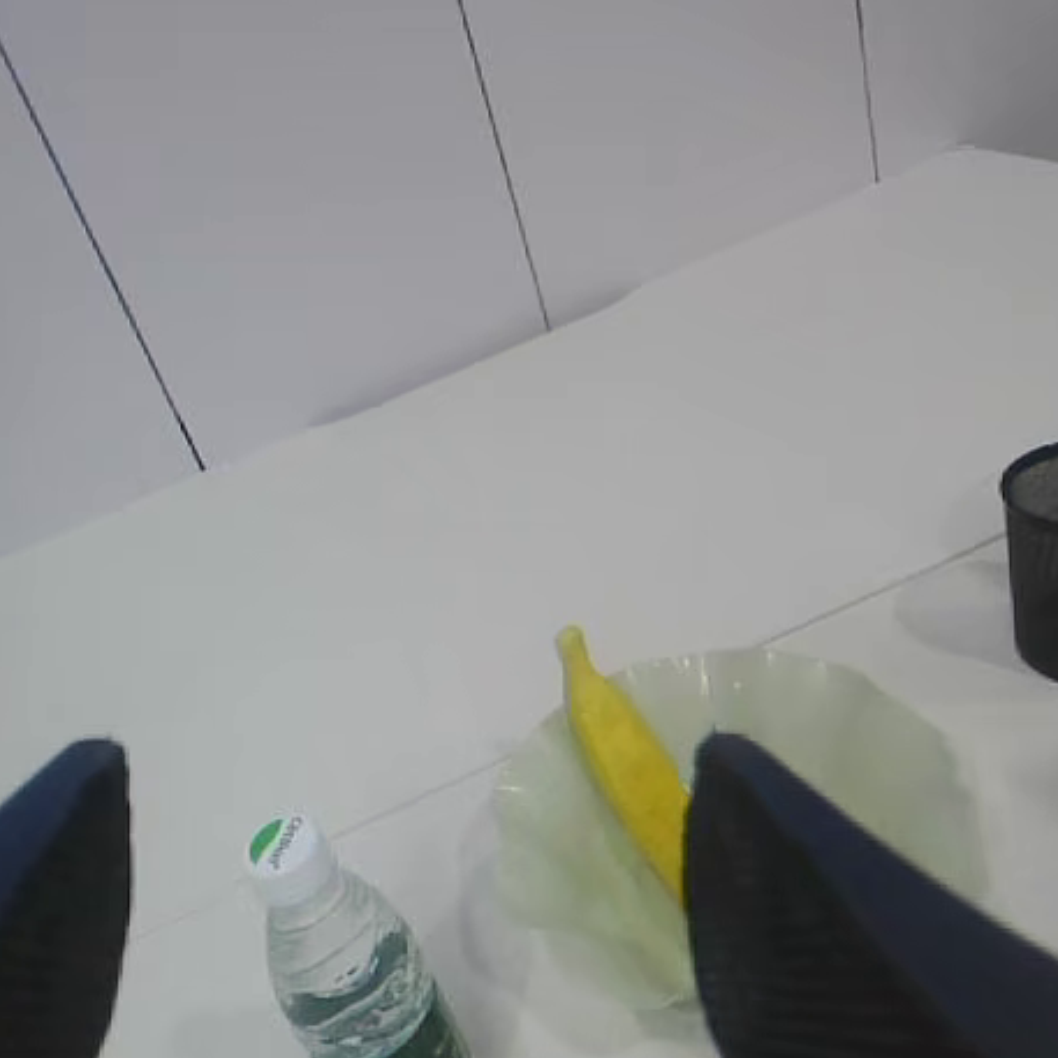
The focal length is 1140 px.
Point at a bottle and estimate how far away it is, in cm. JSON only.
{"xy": [364, 1005], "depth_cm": 43.7}
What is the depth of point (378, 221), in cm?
110.4
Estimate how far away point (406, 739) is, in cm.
72.6
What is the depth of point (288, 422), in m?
1.180
